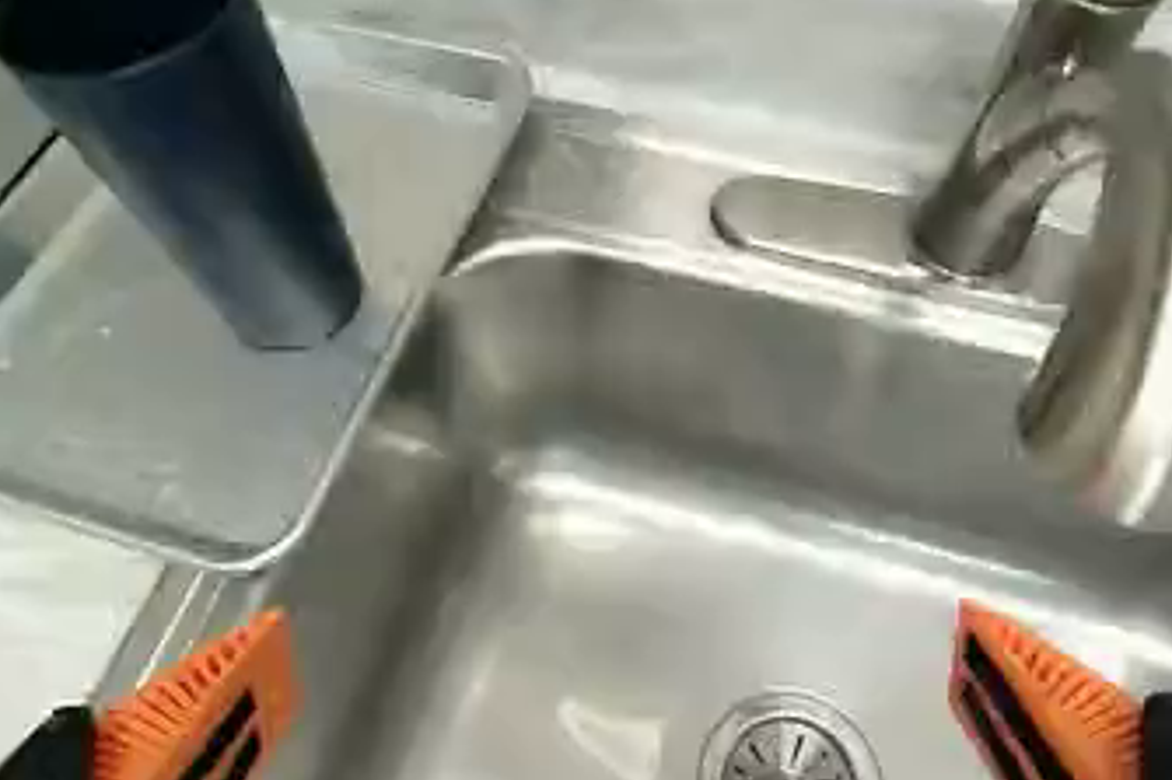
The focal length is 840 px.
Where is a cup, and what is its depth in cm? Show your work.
Position in the image: (131, 26)
Endpoints: (120, 197), (277, 63)
Apparent size = sqrt((277 - 120)^2 + (197 - 63)^2) = 206 px
Physical size: about 7.7 cm
Depth = focal length * physical size / apparent size = 840 * 7.7 / 206 = 31.4 cm
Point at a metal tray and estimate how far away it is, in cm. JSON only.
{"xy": [68, 383], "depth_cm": 41.1}
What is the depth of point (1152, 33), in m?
0.400
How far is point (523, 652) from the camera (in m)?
0.558
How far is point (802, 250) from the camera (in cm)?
44.0
